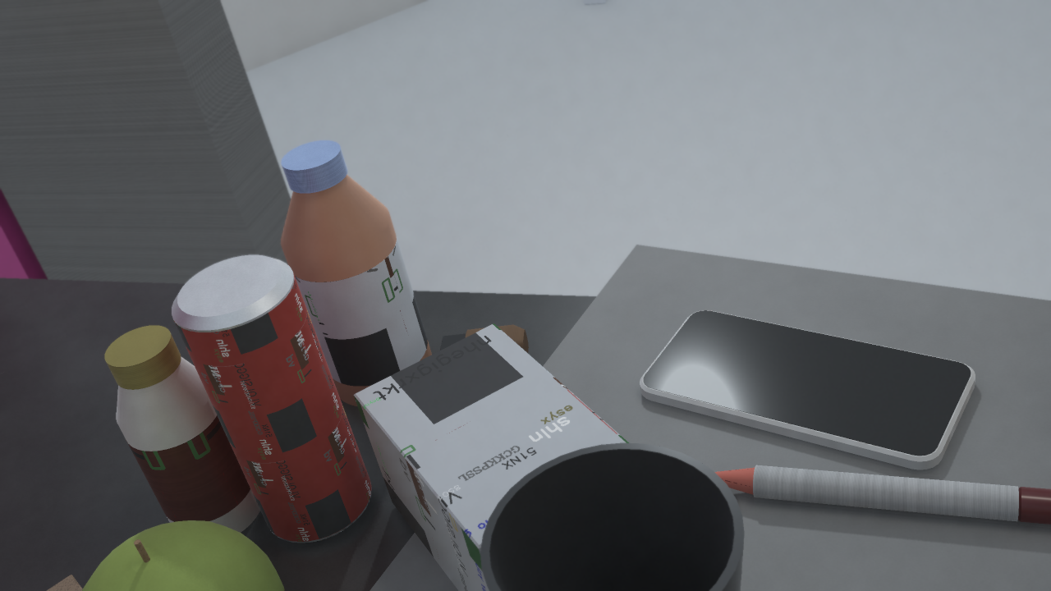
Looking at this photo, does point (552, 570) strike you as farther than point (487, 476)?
No

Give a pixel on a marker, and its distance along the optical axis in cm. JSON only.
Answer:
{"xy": [894, 492], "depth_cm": 46.4}

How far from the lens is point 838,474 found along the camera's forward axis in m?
0.476

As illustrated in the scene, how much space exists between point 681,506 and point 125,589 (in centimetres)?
21.0

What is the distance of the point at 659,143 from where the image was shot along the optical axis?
2619mm

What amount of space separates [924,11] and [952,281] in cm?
124.0

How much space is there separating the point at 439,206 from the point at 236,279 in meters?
2.109

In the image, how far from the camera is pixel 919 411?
0.506m

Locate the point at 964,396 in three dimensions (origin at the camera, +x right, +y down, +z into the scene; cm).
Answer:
(20.2, 4.7, 50.9)

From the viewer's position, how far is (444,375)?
1.616 ft

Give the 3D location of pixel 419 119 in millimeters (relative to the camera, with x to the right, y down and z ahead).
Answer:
(-284, -474, 2985)

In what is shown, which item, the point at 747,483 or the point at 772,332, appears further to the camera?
the point at 772,332

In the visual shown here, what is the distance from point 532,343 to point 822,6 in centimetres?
274.2

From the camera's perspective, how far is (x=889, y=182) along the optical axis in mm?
2290

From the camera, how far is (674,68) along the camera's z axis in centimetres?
294.4

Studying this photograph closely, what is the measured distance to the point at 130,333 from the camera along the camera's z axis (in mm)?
505

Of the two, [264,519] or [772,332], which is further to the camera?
[772,332]

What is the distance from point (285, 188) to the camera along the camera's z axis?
67.84 inches
